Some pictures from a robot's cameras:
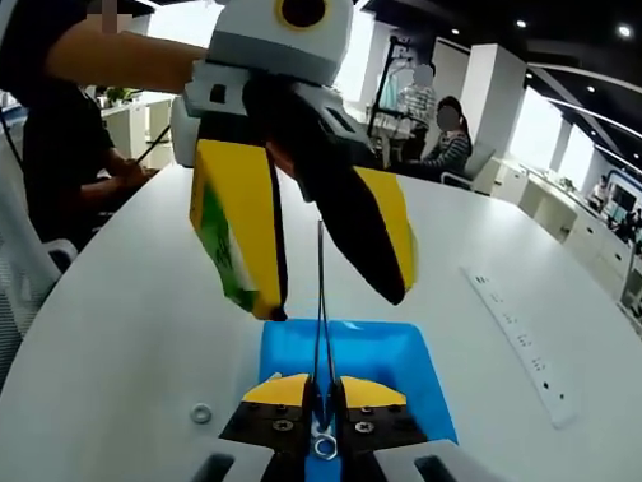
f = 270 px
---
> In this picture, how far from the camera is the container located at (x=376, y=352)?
0.208 metres
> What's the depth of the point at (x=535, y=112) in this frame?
3.399 metres
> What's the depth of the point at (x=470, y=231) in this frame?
0.519 metres
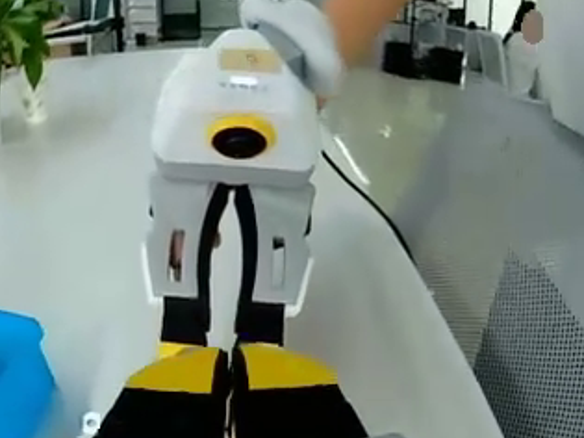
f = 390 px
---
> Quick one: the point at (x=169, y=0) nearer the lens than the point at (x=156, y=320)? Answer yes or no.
no
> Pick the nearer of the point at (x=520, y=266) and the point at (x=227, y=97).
the point at (x=227, y=97)
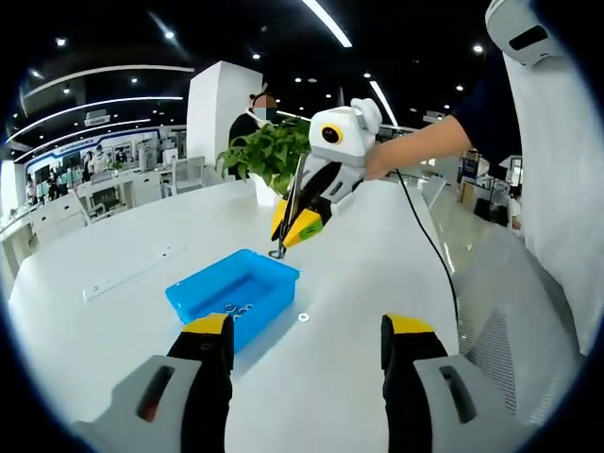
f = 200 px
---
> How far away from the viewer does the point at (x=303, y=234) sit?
0.212 metres
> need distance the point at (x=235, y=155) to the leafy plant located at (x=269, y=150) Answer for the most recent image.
0.131 metres
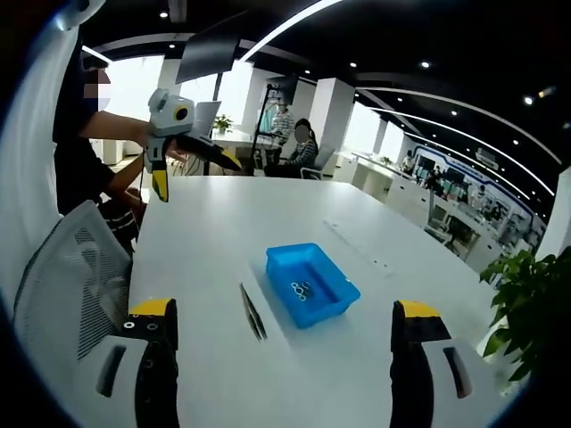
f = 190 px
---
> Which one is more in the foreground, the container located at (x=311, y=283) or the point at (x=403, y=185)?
the container located at (x=311, y=283)
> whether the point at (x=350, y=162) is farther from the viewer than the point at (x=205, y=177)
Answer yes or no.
yes
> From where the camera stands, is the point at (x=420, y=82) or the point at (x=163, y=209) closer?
the point at (x=163, y=209)
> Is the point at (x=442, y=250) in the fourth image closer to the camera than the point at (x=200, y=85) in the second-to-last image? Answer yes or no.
yes
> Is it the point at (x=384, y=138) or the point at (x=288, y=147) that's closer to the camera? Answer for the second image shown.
the point at (x=288, y=147)
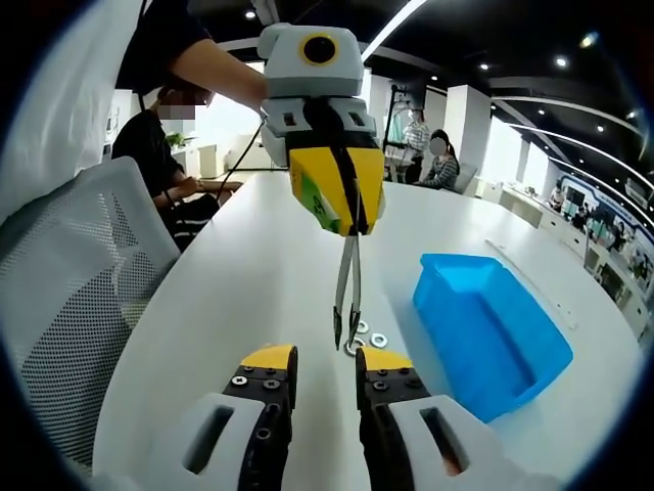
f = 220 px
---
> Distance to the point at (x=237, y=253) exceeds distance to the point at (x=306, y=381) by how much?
0.129 metres
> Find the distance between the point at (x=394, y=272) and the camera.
0.258 metres
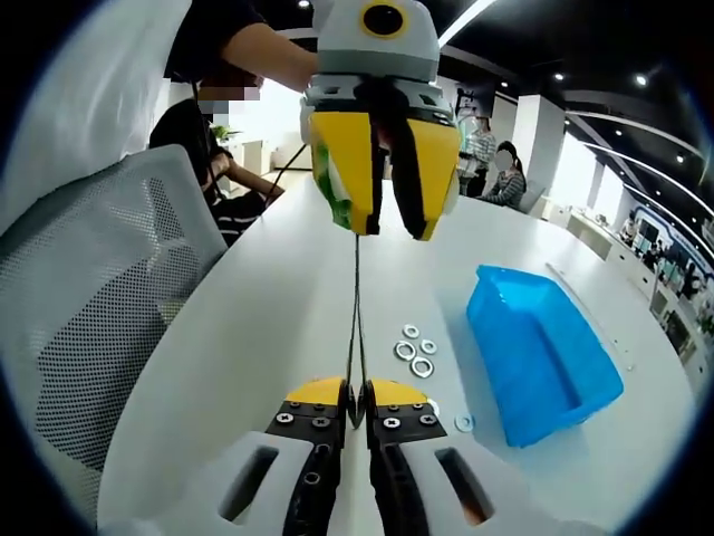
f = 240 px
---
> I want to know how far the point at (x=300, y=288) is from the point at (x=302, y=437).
0.174 metres
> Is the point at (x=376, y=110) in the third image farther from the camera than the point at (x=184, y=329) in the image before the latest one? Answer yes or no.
yes
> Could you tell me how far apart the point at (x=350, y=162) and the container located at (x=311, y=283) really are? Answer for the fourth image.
3.185 metres
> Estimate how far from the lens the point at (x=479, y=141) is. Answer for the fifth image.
3.047 metres
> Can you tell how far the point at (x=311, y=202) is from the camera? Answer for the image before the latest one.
0.102 metres
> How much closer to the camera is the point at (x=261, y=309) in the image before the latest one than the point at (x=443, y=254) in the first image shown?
0.227 metres
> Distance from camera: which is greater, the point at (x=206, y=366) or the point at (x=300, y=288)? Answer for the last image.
the point at (x=300, y=288)
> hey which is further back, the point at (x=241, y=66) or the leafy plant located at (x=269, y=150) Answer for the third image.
the point at (x=241, y=66)
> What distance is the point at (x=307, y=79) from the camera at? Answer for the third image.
3.484 metres
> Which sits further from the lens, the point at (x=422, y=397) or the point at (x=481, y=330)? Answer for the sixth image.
the point at (x=481, y=330)
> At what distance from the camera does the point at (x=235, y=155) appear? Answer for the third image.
0.624 metres
